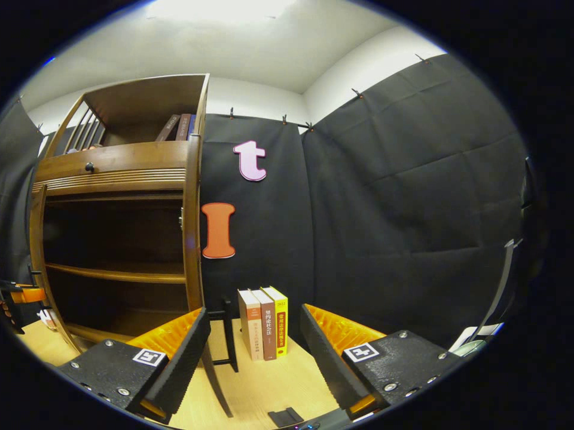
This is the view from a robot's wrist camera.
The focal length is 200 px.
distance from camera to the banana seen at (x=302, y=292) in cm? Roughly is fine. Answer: No banana in view, so I can't say.
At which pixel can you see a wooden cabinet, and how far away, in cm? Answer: (x=118, y=179), 31 centimetres
